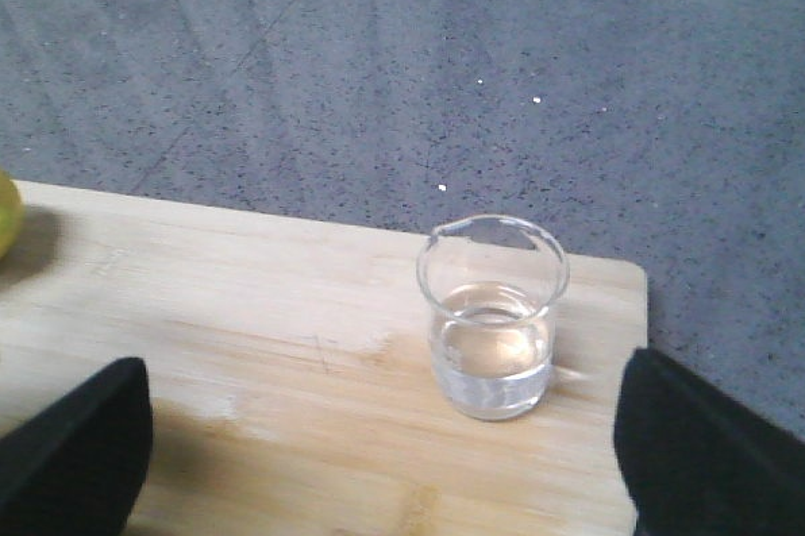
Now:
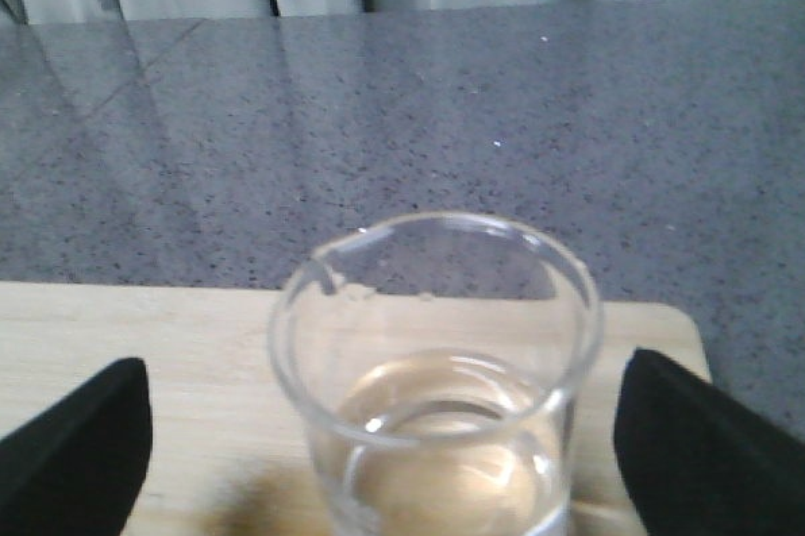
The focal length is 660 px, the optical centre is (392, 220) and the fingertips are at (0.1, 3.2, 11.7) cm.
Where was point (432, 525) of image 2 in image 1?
[481, 365]
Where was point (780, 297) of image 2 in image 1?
[714, 262]
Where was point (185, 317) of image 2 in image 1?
[335, 243]
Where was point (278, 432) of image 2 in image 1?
[395, 315]
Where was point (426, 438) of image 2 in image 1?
[483, 323]
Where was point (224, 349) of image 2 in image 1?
[361, 265]
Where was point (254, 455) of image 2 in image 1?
[383, 326]
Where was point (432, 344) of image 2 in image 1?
[489, 275]
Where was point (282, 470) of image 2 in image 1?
[399, 335]
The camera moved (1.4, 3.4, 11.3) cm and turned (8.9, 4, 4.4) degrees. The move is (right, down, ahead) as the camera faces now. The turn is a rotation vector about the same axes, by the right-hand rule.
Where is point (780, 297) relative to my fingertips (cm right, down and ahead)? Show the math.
Same point in image 1: (714, 262)
Lens distortion: small
Corrected for the turn = (714, 262) rotated by (-8.9, -4, -4.4) degrees = (670, 341)
Parallax in x = 670 - 780 = -110 px
Pixels from centre = 670 - 392 = 278 px
Depth = (focal length * move right - pixels from centre * move ahead) / parallax = (660 * 1.4 - 278 * 11.3) / (-110) = (924 - 3141.4) / (-110) = -2217.4 / (-110) = 20.2 cm
Right of the camera ~ 11.7 cm
Down from the camera ~ 2.3 cm
From the fingertips = (right, down, depth) - fingertips = (11.7, 2.3, 20.2) - (0.1, 3.2, 11.7) = (11.6, -0.9, 8.5) cm
Between the fingers? no
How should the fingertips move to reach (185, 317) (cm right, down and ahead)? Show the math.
Same point in image 1: (335, 243)
Lens distortion: small
Corrected for the turn = (335, 243) rotated by (-8.9, -4, -4.4) degrees = (293, 354)
Parallax in x = 293 - 185 = 108 px
Pixels from centre = 293 - 392 = -99 px
Depth = (focal length * move right - pixels from centre * move ahead) / parallax = (660 * 1.4 - (-99) * 11.3) / 108 = (924 - (-1118.7)) / 108 = 2042.7 / 108 = 18.9 cm
Right of the camera = (x - centre x) * depth / focal length = (185 - 392) * 18.9 / 660 = -5.9 cm
Down from the camera = (y - centre y) * depth / focal length = (317 - 220) * 18.9 / 660 = 2.8 cm
From the fingertips = (right, down, depth) - fingertips = (-5.9, 2.8, 18.9) - (0.1, 3.2, 11.7) = (-6.0, -0.4, 7.2) cm
Between the fingers? no
